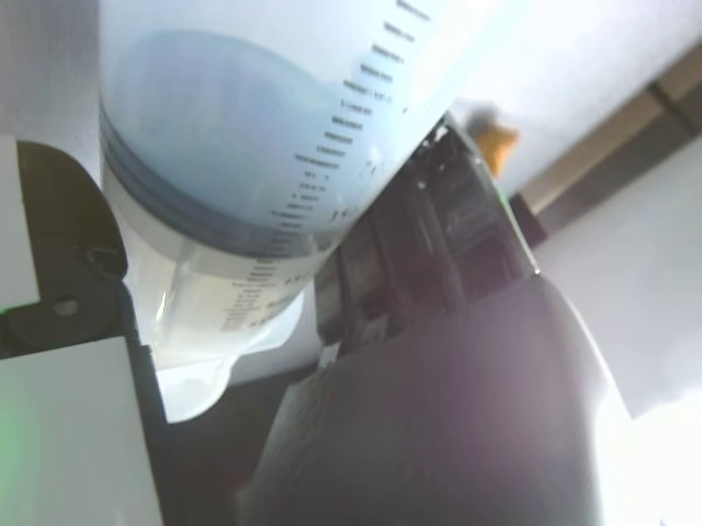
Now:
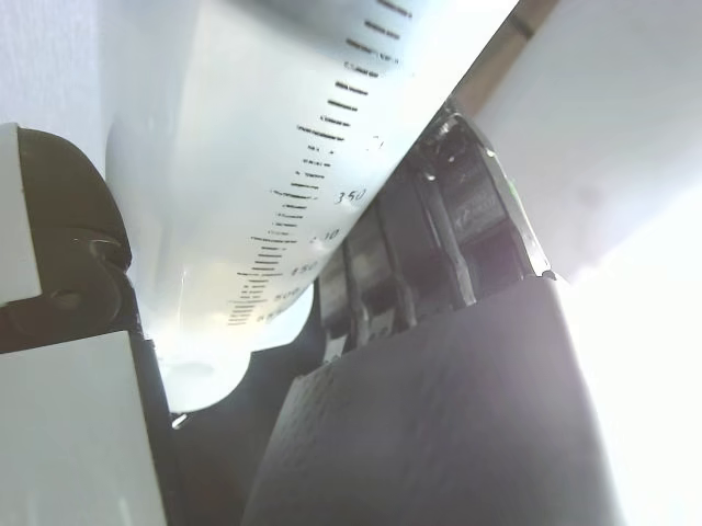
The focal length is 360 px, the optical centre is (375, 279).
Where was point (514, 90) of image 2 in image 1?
[678, 174]
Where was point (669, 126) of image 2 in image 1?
out of view
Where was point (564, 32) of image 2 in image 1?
out of view
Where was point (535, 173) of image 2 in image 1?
[687, 268]
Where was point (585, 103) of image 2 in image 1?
out of view
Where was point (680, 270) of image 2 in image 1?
out of view
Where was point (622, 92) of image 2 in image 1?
out of view
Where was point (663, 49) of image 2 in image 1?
out of view
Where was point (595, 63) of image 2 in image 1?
out of view
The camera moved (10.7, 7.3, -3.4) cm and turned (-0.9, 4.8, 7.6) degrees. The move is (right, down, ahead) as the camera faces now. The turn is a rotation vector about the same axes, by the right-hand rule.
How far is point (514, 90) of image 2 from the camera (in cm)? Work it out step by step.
In image 1: (678, 174)
Lens distortion: small
Corrected for the turn = (678, 174) rotated by (0.9, -4.8, -7.6) degrees = (616, 139)
Parallax in x = 616 − 514 = 102 px
Pixels from centre = 616 − 375 = 241 px
Depth = (focal length × move right − pixels from centre × move ahead) ÷ parallax = (360 × 10.7 − 241 × (-3.4)) ÷ 102 = (3852 − (-819.4)) ÷ 102 = 4671.4 ÷ 102 = 45.8 cm
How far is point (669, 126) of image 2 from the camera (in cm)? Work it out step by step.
In image 1: out of view, so can't triangulate
Depth by eye ≈ 36.3 cm
